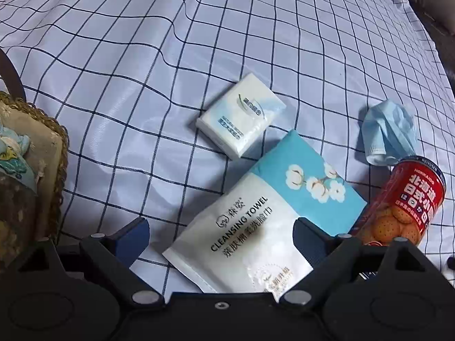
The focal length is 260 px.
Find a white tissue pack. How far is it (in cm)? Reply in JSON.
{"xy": [239, 115], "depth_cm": 23.1}
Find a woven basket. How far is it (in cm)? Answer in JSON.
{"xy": [58, 157], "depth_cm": 14.0}
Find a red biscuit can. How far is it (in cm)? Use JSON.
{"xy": [404, 206], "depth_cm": 19.2}
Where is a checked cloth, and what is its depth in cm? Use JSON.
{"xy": [151, 40], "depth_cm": 22.7}
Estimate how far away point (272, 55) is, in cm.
28.6
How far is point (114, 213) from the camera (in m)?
0.213
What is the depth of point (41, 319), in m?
0.041
